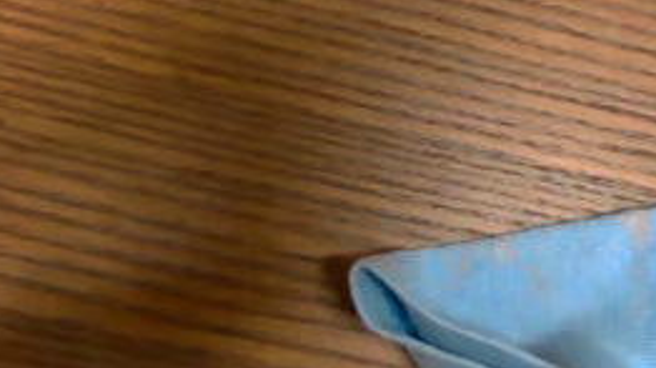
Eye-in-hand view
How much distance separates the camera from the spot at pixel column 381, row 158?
0.137 meters
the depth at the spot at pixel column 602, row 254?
0.130 meters
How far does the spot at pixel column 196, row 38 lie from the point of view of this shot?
0.140 meters
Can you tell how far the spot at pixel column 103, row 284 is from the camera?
0.138 meters
